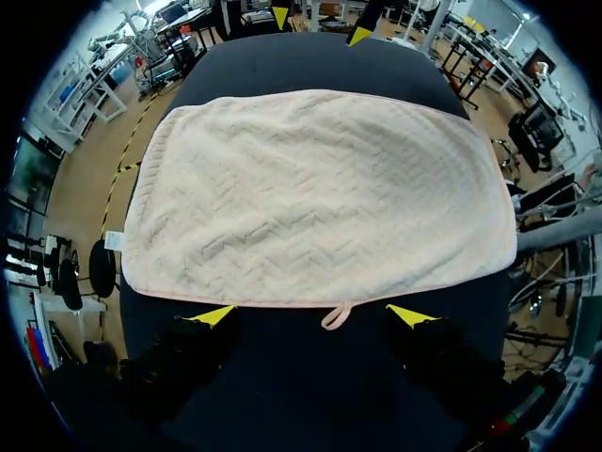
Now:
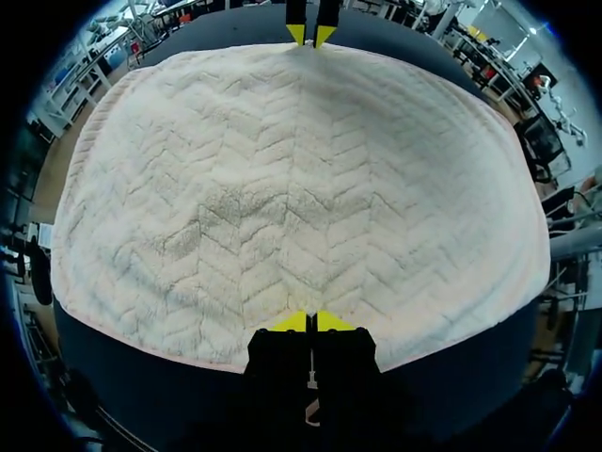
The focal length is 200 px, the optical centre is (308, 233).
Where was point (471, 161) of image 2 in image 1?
[435, 175]
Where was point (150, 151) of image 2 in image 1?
[224, 182]
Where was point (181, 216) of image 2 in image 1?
[255, 222]
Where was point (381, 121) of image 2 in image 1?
[366, 160]
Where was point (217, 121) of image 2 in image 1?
[268, 165]
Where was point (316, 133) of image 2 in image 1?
[327, 173]
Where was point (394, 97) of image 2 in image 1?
[377, 137]
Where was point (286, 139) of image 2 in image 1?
[311, 178]
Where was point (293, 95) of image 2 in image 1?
[312, 145]
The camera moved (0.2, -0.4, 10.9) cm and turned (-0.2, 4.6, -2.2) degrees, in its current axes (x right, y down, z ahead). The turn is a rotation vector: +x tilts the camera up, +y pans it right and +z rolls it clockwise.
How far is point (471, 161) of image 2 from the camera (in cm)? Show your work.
Same point in image 1: (435, 175)
Lens distortion: too large to triangulate
Estimated depth ≈ 13.8 cm
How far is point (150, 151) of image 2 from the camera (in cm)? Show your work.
Same point in image 1: (224, 182)
Lens distortion: too large to triangulate
Estimated depth ≈ 10.6 cm
